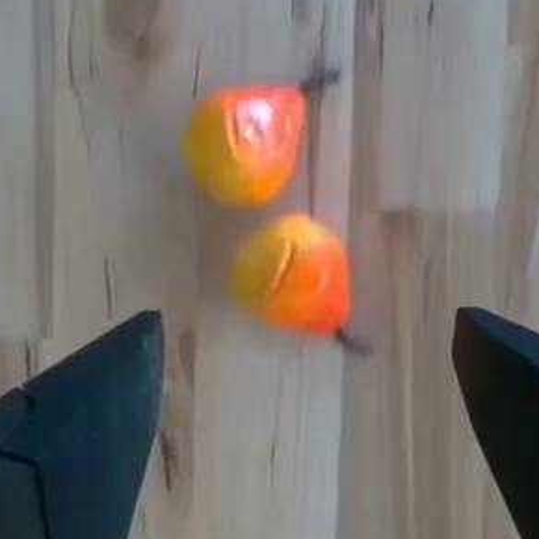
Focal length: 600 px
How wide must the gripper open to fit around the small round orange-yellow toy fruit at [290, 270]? Roughly 1.2 inches.
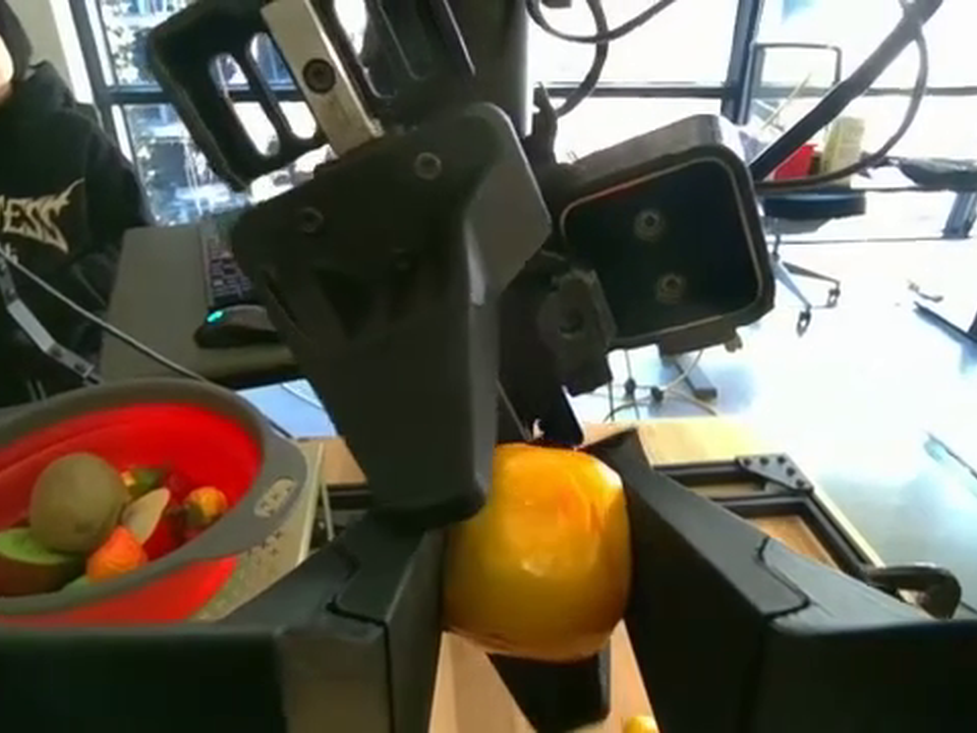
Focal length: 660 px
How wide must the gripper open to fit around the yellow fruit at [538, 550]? Roughly 0.9 inches.
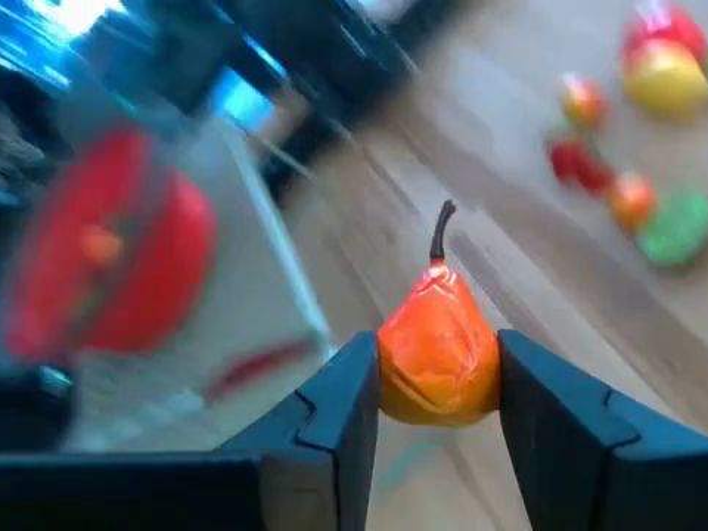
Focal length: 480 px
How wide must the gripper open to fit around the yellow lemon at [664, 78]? Roughly 2.5 inches.
